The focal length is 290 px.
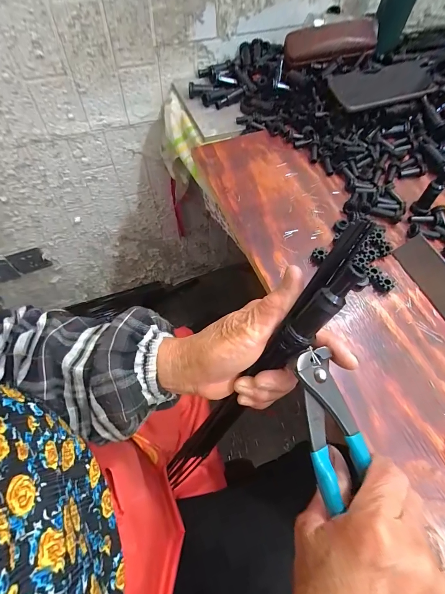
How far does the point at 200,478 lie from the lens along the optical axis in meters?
0.484

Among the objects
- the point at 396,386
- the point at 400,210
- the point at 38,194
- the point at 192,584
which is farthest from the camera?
the point at 38,194

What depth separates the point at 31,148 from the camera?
60.8cm

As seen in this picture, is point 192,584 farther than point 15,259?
No

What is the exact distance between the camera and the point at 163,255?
1.071 meters

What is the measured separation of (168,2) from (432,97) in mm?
466

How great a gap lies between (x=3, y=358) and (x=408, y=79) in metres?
0.726

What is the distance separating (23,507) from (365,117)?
622mm

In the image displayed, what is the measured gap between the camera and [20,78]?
50.8cm

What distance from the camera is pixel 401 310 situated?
0.344 m

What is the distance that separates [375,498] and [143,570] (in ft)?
0.798

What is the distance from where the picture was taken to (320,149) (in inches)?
18.19

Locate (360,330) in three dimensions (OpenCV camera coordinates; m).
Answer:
(0.154, 0.038, 0.328)

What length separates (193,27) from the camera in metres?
0.541

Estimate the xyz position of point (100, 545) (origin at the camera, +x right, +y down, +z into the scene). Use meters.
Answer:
(-0.097, 0.198, 0.235)

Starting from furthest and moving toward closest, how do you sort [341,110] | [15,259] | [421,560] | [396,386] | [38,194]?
[15,259] > [38,194] > [341,110] > [396,386] > [421,560]

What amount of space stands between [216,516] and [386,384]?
11.07 inches

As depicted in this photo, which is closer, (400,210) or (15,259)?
(400,210)

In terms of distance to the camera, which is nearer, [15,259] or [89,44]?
[89,44]

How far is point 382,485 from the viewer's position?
0.174 metres

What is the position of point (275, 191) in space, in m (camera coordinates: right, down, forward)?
(0.078, -0.156, 0.435)

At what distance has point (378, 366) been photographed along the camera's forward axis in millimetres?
311

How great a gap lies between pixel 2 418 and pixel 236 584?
32.7cm
